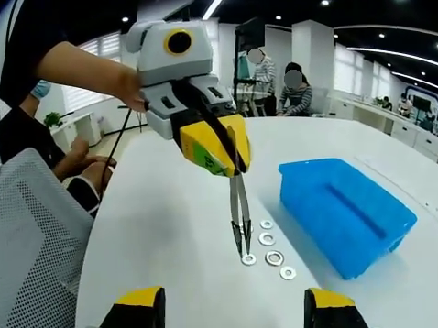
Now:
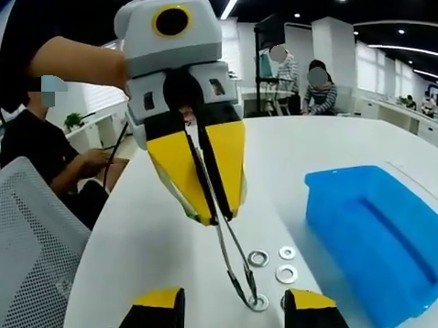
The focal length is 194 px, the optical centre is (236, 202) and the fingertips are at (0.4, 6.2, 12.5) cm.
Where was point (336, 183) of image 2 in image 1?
[306, 172]
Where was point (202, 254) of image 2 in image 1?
[199, 226]
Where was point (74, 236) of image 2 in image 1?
[79, 224]
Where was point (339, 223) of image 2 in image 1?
[308, 200]
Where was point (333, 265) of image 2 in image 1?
[304, 232]
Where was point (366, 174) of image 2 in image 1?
[331, 165]
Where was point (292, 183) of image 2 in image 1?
[268, 171]
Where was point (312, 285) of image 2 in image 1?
[288, 247]
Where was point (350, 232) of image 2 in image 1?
[317, 207]
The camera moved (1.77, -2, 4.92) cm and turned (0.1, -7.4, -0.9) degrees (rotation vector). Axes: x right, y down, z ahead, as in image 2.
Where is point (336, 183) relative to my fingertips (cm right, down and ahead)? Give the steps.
Match in image 1: (306, 172)
Lens distortion: too large to triangulate
Depth ≈ 19.7 cm
Right of the camera ≈ 11.3 cm
Down from the camera ≈ -2.2 cm
Offset = (right, down, depth) − fingertips = (11.3, -2.2, 19.7) − (0.4, 6.2, 12.5) = (10.9, -8.4, 7.2) cm
Between the fingers? no
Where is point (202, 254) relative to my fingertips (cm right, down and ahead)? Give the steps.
Match in image 1: (199, 226)
Lens distortion: small
Corrected for the turn = (199, 226) rotated by (-0.1, 7.4, 0.9) degrees = (224, 226)
Parallax in y = 226 − 254 = -28 px
Pixels from centre = 226 − 202 = 24 px
Depth = (focal length × move down − pixels from centre × move ahead) ÷ parallax = (194 × (-2) − 24 × 4.92) ÷ (-28) = (-388 − 118.08) ÷ (-28) = -506.08 ÷ (-28) = 18.1 cm
Right of the camera ≈ -3.4 cm
Down from the camera ≈ 5.0 cm
Offset = (right, down, depth) − fingertips = (-3.4, 5.0, 18.1) − (0.4, 6.2, 12.5) = (-3.8, -1.2, 5.6) cm
Between the fingers? no
